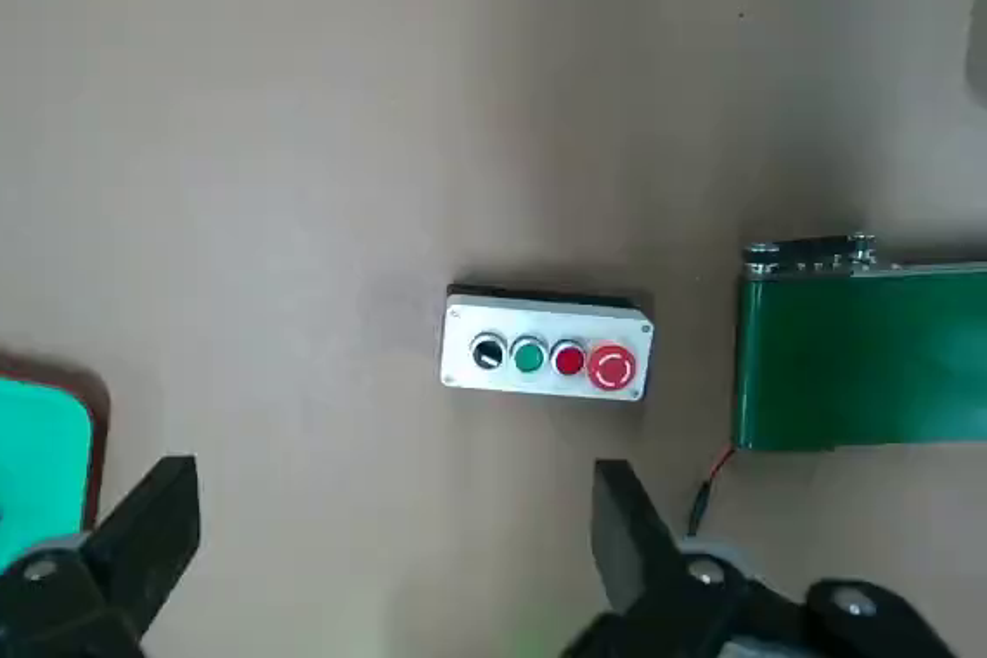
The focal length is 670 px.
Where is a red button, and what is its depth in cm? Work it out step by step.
Position in the image: (612, 367)
Edges: (587, 367), (634, 367)
Apparent size = 634 - 587 = 47 px
Physical size: about 3.7 cm
Distance = focal length * physical size / apparent size = 670 * 3.7 / 47 = 52.7 cm
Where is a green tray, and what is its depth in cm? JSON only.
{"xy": [19, 437], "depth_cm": 61.9}
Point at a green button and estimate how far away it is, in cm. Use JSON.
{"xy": [527, 355], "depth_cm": 54.3}
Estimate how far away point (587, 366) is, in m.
0.543
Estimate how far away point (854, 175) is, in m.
0.594
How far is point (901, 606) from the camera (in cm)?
8.9
